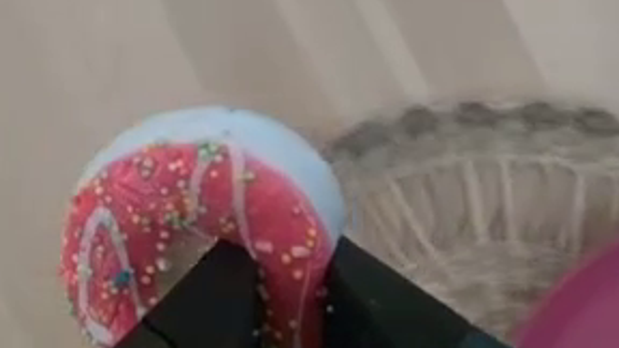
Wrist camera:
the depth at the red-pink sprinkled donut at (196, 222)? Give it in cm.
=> 9.8 cm
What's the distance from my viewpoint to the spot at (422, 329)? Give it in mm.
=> 77 mm
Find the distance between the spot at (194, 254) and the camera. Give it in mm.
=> 100 mm
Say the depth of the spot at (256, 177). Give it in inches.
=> 3.8 in
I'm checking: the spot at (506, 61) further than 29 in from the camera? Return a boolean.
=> false
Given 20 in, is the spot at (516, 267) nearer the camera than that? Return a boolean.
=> true
